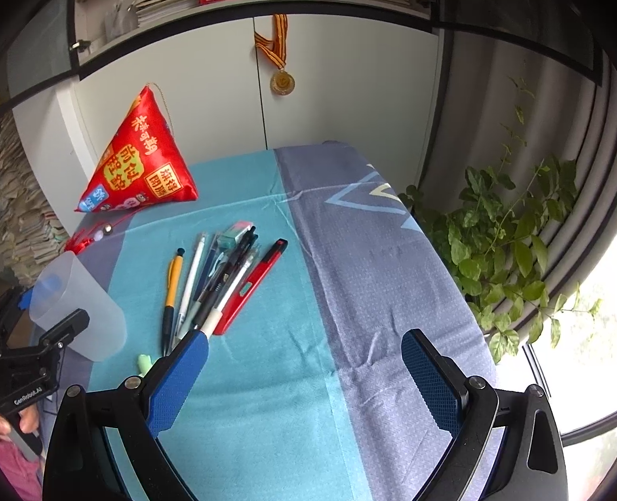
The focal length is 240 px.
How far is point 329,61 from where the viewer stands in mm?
488

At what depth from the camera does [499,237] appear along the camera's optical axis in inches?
15.04

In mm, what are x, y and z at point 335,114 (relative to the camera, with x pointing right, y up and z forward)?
(75, 382, 603)

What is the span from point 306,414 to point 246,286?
0.13 metres

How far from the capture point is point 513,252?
1.294 ft

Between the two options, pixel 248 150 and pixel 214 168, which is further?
pixel 248 150

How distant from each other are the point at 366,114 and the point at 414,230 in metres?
0.51

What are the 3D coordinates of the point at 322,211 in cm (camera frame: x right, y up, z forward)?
(1.8, 4.9, 30.9)

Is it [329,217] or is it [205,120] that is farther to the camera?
[205,120]

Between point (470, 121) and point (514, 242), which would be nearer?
point (514, 242)

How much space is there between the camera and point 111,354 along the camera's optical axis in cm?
17.0

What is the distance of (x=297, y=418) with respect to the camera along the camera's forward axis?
0.15 meters

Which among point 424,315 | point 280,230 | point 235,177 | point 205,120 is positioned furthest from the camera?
point 205,120

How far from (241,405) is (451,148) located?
870mm

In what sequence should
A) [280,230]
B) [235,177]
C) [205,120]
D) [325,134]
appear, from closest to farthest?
[280,230] → [235,177] → [205,120] → [325,134]

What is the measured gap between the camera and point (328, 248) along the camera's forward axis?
26.6 cm

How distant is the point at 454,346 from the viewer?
0.18 m

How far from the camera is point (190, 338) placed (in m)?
0.10

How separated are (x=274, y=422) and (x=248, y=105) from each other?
65.2 centimetres

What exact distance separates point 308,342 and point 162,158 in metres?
0.32

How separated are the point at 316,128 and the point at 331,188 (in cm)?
38.6

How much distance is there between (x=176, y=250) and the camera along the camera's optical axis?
270mm

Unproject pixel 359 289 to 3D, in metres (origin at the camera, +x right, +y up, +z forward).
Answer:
(0.049, -0.038, 0.229)
